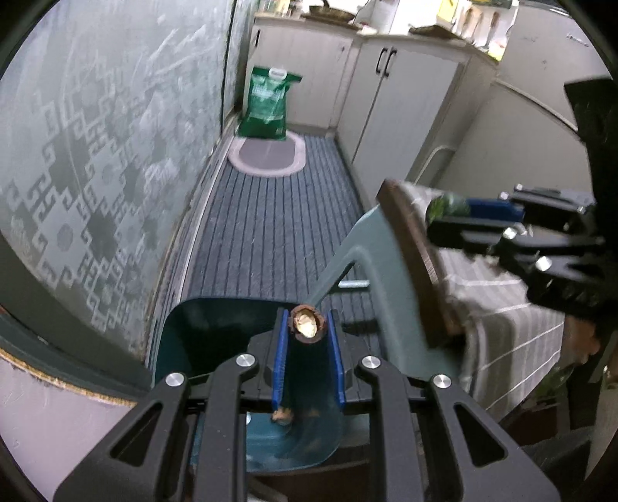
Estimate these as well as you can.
- Compare the depth of the green peel at 448,205 and the green bag at 267,104. Which is farther?
- The green bag.
- How far away from the viewer does the small oval mat at 269,155 sit? Roughly is fine.
- 43 in.
- Which is closest to the camera between the brown nut shell at 308,323 and the blue ribbed floor mat at 270,216?
- The brown nut shell.
- Which is the more faraway one, the dark teal plastic bin at 201,328 or the surface at 340,185?
- The surface at 340,185.
- What's the camera depth reading for the surface at 249,61? Roughly is fine.
- 36 in.
